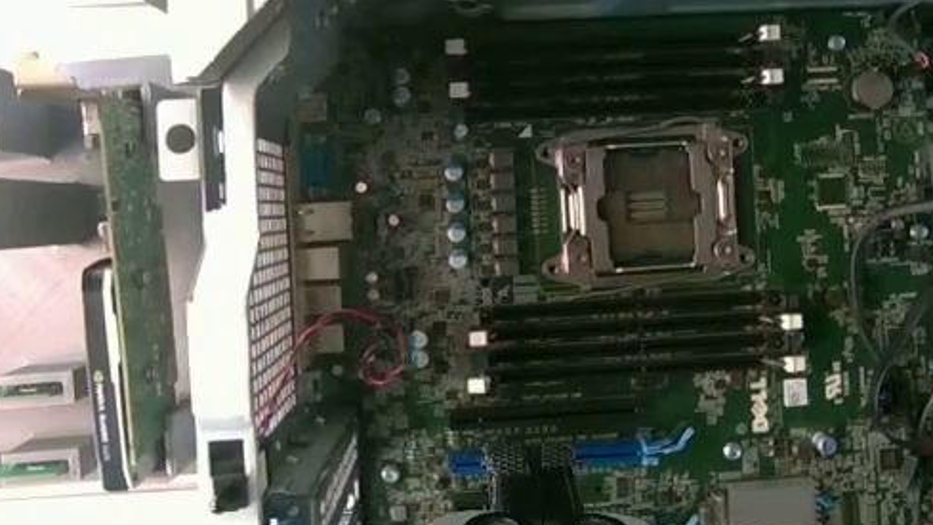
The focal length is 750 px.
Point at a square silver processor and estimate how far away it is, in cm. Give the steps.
Pixel: (649, 193)
Edge pixels: (562, 208), (733, 200)
Size in pixels = sqrt((733 - 562)^2 + (208 - 200)^2) = 171 px
Physical size: about 8.3 cm
Distance from the camera = focal length * physical size / size in pixels = 750 * 8.3 / 171 = 36.4 cm
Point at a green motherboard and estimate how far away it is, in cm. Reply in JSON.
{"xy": [674, 336], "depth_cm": 36.0}
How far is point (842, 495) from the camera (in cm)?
36.3
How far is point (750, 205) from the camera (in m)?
0.365
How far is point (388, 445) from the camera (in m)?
0.359
